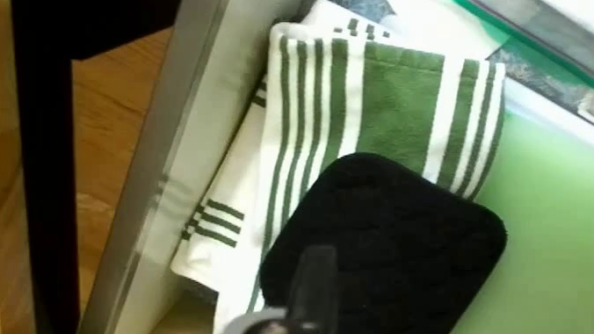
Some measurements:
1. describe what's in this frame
An open drawer seen from above holds folded green and white striped cloths with a black quilted pad on top, next to a light green surface, with wood flooring visible on the left.
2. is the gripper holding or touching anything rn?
It's over the black quilted pad and may be touching it, but I can't tell if it has a grip on it.
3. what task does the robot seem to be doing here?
It looks like it's picking up or putting down a black quilted pad in an open drawer, though one frame doesn't show which.
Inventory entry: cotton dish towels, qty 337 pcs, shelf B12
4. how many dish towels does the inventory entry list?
The entry lists 337 pcs.
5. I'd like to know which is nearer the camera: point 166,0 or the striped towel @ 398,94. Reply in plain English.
Going with the striped towel @ 398,94.
